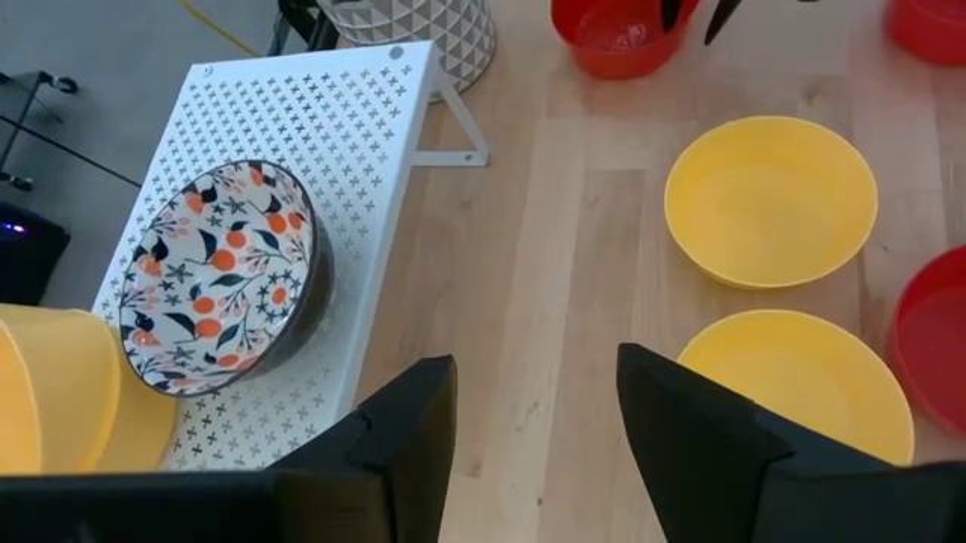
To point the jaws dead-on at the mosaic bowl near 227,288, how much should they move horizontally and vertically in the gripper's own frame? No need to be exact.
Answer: left by 16 cm and down by 5 cm
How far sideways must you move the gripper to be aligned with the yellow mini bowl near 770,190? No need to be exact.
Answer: right by 20 cm
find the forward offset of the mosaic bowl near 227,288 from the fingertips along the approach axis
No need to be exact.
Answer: 16 cm
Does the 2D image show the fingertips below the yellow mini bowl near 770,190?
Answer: yes
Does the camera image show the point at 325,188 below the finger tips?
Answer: no
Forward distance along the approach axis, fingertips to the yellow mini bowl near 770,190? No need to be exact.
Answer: 26 cm
